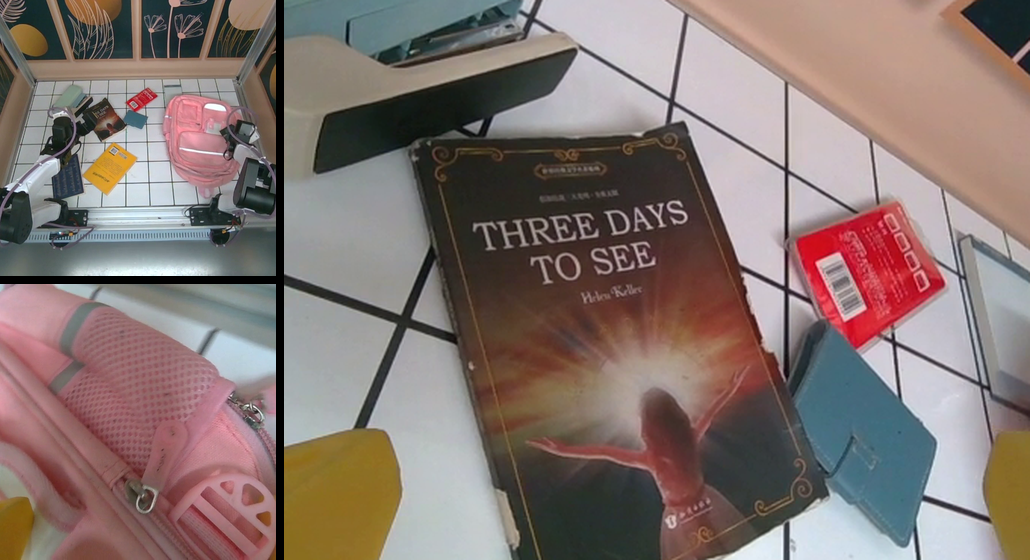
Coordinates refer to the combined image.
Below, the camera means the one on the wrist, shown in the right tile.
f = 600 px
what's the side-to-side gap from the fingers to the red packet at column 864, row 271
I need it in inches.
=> 4.7in to the right
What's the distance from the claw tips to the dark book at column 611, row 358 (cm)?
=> 17.4cm
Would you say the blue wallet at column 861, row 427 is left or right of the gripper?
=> Right
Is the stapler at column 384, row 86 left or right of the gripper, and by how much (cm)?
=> 11.6cm to the left
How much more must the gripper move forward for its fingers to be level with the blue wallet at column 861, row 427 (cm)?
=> 18.0cm
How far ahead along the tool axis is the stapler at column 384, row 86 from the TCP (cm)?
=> 15.9cm
